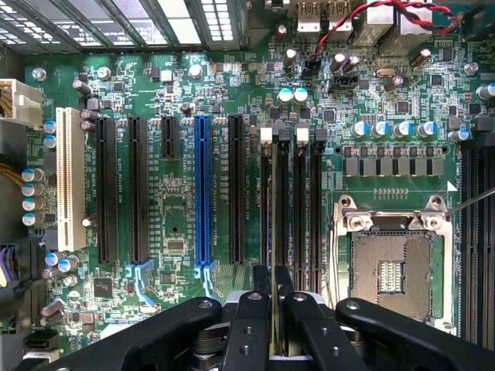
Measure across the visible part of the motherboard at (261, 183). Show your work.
Real size ≈ 27.0 cm
Endpoints: (30, 195), (461, 174)
Size in pixels = sqrt((461 - 30)^2 + (195 - 174)^2) = 432 px
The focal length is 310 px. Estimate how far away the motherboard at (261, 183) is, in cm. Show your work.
Distance from the camera = focal length * real size / size in pixels = 310 * 27.0 / 432 = 19.4 cm
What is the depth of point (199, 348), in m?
0.10
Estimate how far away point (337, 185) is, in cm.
19.1
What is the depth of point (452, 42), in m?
0.19
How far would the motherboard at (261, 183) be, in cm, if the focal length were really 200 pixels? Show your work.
Distance from the camera = focal length * real size / size in pixels = 200 * 27.0 / 432 = 12.5 cm
